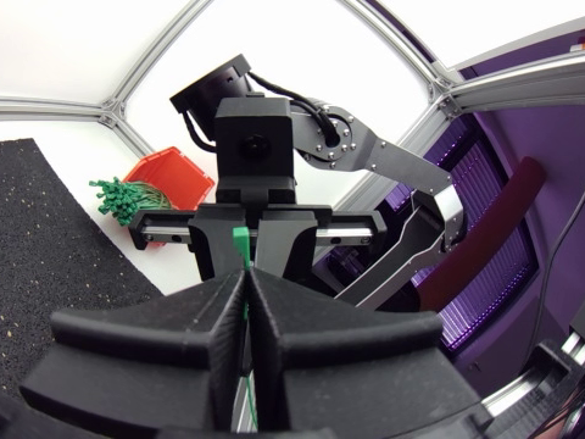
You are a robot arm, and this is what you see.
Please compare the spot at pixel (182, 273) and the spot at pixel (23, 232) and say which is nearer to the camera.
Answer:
the spot at pixel (23, 232)
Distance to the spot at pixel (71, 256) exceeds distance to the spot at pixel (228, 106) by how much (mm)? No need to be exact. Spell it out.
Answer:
one hundred fifty-three millimetres
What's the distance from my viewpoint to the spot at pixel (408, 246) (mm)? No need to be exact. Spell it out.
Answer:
three hundred thirty-nine millimetres
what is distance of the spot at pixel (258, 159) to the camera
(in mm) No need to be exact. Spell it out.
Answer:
one hundred fifty-six millimetres
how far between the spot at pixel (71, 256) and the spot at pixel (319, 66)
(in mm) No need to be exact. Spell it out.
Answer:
seven hundred twenty millimetres
